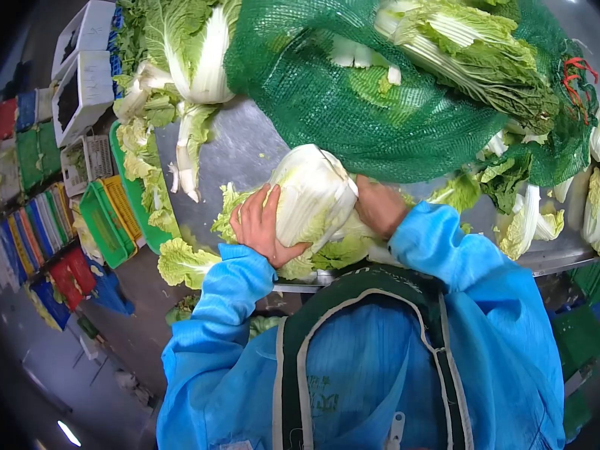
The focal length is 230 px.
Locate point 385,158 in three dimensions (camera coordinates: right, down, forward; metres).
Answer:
(0.122, -0.097, 0.309)

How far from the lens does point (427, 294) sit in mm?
279

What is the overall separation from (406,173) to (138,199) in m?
0.905

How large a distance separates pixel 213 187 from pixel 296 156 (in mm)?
203

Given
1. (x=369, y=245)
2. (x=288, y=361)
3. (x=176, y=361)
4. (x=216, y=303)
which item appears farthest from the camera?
(x=369, y=245)

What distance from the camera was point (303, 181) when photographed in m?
0.336

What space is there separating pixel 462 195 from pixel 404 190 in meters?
0.112

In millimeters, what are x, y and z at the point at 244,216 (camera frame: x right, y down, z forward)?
(-91, -14, 374)

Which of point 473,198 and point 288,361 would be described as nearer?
point 288,361

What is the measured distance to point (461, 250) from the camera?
0.846 ft

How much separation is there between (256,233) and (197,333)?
18.4 centimetres

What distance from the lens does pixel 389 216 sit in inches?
12.71

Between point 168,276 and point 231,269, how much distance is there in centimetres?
25.2

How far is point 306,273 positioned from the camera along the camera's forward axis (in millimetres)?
441

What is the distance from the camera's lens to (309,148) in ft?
1.134

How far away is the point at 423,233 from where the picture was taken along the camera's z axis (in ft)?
0.907

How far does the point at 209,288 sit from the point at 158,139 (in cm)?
34.0

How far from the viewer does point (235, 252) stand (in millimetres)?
370

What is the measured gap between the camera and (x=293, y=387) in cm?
16.2

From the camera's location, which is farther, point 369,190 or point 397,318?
point 369,190

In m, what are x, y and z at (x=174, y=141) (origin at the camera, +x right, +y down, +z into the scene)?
(-0.268, -0.174, 0.414)

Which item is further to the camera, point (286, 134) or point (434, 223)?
point (286, 134)

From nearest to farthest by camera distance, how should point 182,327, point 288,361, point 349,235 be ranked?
point 288,361, point 182,327, point 349,235
